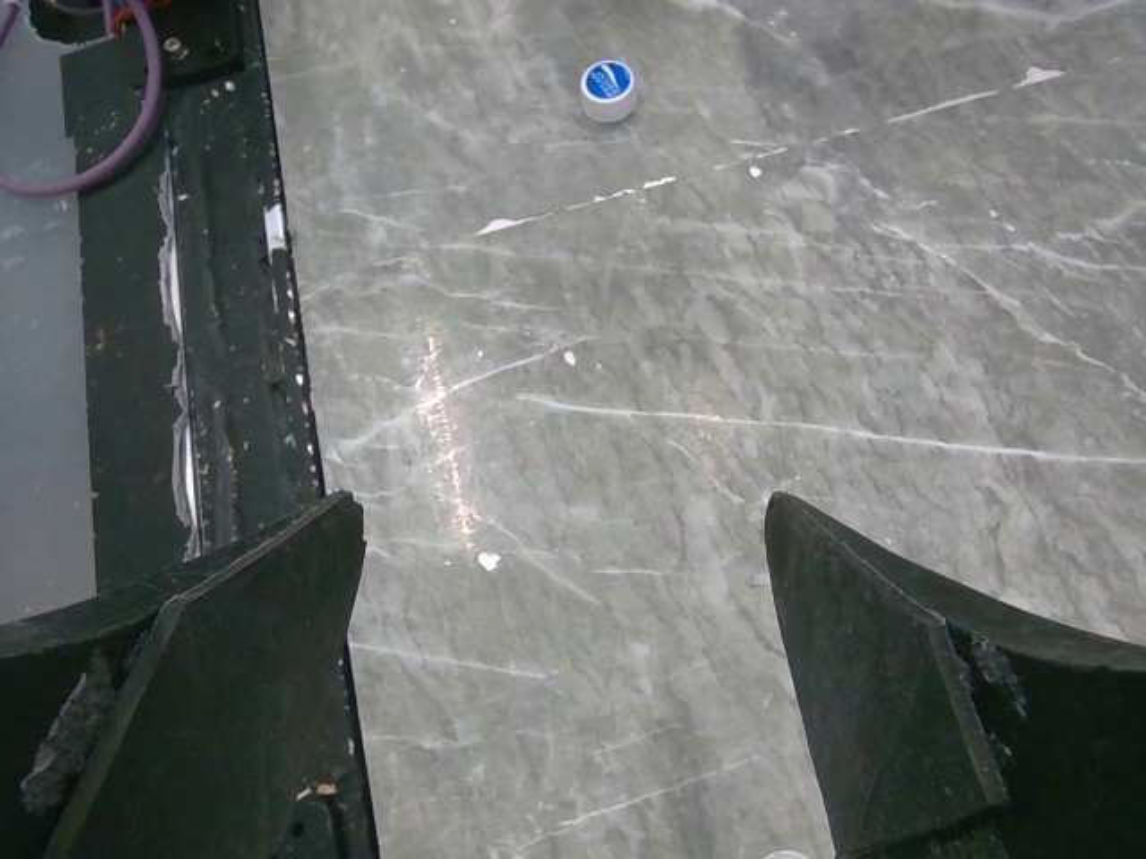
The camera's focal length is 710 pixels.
[INFO] the white cap at pixel (606, 81)_width (metres): 0.028
